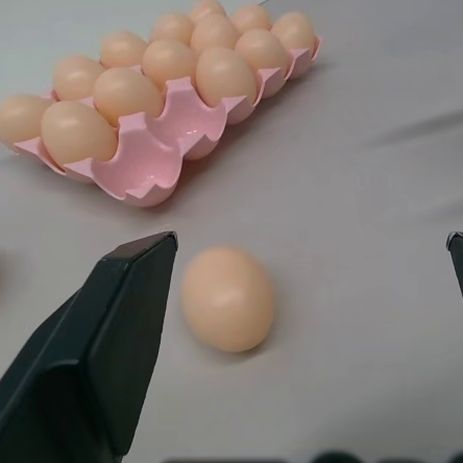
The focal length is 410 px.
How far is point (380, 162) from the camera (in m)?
0.27
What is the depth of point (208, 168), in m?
0.27
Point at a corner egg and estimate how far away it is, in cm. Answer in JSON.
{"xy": [123, 93], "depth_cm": 25.5}
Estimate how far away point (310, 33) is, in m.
0.33
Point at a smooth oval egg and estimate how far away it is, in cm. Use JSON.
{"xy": [225, 75], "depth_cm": 26.8}
